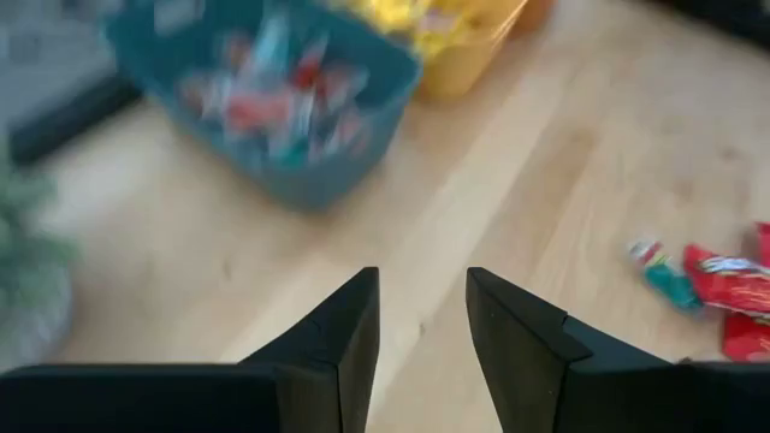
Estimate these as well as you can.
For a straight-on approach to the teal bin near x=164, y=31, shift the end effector 19 cm left and 9 cm up.
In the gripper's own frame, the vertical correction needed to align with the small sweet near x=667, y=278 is 9 cm down.
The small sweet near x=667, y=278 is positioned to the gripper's right.
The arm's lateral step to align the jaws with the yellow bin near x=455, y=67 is 5 cm right.
